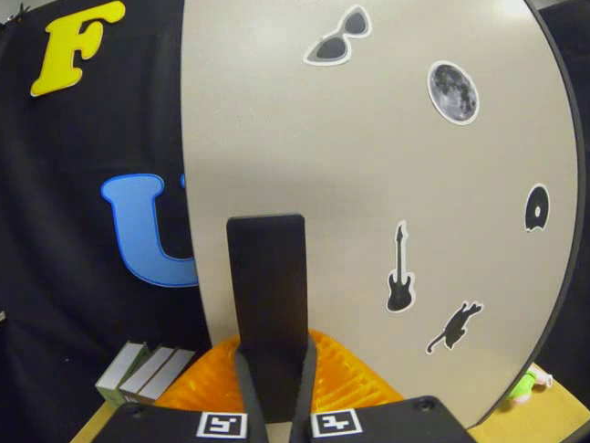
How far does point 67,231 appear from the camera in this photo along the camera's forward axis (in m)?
0.634

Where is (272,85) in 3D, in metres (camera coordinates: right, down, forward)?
(-0.011, -0.083, 0.144)

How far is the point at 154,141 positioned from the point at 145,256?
13.10 inches

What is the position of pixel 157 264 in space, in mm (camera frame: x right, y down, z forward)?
(-335, 124, 672)

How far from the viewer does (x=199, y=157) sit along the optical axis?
14.5 cm

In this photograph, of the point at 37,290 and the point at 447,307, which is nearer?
the point at 447,307

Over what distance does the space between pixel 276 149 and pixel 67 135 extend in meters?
0.823

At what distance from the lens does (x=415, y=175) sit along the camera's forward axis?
0.163m

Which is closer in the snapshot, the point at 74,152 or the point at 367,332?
the point at 367,332

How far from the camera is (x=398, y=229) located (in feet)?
0.547

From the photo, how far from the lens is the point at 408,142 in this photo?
0.523 feet

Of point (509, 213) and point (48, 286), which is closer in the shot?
point (509, 213)

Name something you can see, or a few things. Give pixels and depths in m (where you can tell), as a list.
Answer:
- black upright handle [265,278]
- wooden table [537,425]
- black cloth wall [52,233]: 0.611 m
- cabinet door [381,168]: 0.160 m

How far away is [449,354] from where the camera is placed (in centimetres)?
19.1

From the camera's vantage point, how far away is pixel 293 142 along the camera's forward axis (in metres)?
0.151

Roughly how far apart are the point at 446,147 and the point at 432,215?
49mm

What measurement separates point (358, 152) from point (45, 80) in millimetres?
1038

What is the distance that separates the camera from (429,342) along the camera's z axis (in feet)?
0.607
